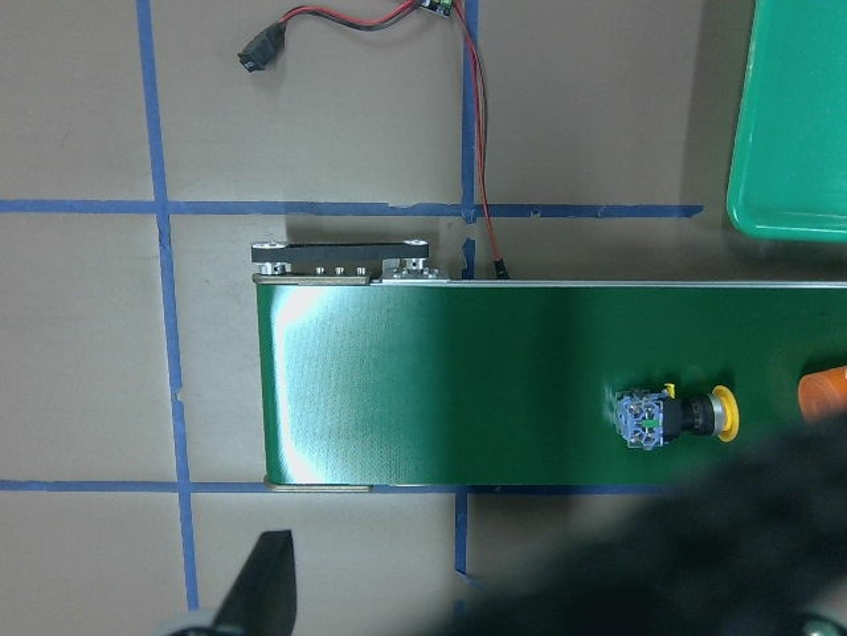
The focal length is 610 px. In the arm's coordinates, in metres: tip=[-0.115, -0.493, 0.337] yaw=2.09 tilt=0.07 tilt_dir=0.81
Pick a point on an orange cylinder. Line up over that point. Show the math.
Orange cylinder: at (822, 391)
Where the gripper would land: (439, 331)
Gap right in the image ≈ 0.268 m
Gap up in the image ≈ -0.046 m
Image right, in the arm's axes = (cos(yaw), sin(yaw)) = (cos(2.09), sin(2.09)) = (-0.496, 0.868)
Image up, in the arm's axes = (-sin(yaw), cos(yaw)) = (-0.868, -0.496)
Move = gap right * image right + gap up * image up = 0.268 * (-0.496, 0.868) + (-0.046) * (-0.868, -0.496) = (-0.093, 0.255) m
Goal = tip + move = (-0.115, -0.493) + (-0.093, 0.255) = (-0.208, -0.238) m
Distance to move = sqrt((-0.093)^2 + 0.255^2) = 0.271 m
Lined up before moving (within 0.02 m)? 0.271 >= 0.02, so no
